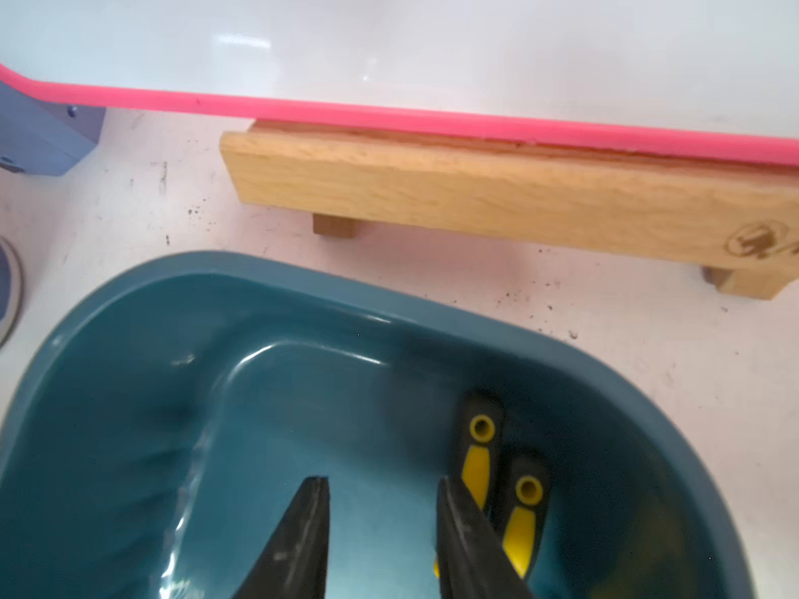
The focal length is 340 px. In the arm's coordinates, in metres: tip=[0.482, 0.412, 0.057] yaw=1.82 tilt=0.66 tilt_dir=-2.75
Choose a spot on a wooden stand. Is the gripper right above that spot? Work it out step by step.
Wooden stand: pixel (772, 224)
Going straight down, the gripper lands at: (404, 464)
Error right in the picture ≈ 0.091 m
Error up in the picture ≈ 0.065 m
Picture right, in the arm's axes = (cos(yaw), sin(yaw)) = (cos(1.82), sin(1.82)) = (-0.247, 0.969)
Picture up, in the arm's axes = (-sin(yaw), cos(yaw)) = (-0.969, -0.247)
Move = error right × picture right + error up × picture up = 0.091 × (-0.247, 0.969) + 0.065 × (-0.969, -0.247) = (-0.085, 0.072) m
Goal = tip + move = (0.482, 0.412) + (-0.085, 0.072) = (0.397, 0.484) m
Distance to move = √((-0.085)² + 0.072²) = 0.111 m
Lined up (within 0.02 m)? 0.111 ≥ 0.02, so no
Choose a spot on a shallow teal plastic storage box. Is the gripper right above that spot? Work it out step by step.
Shallow teal plastic storage box: pixel (231, 375)
Going straight down, the gripper lands at: (404, 464)
Error right in the picture ≈ -0.073 m
Error up in the picture ≈ 0.031 m
Picture right, in the arm's axes = (cos(yaw), sin(yaw)) = (cos(1.82), sin(1.82)) = (-0.247, 0.969)
Picture up, in the arm's axes = (-sin(yaw), cos(yaw)) = (-0.969, -0.247)
Move = error right × picture right + error up × picture up = -0.073 × (-0.247, 0.969) + 0.031 × (-0.969, -0.247) = (-0.012, -0.078) m
Goal = tip + move = (0.482, 0.412) + (-0.012, -0.078) = (0.470, 0.334) m
Distance to move = √((-0.012)² + (-0.078)²) = 0.079 m
Lined up (within 0.02 m)? 0.079 ≥ 0.02, so no
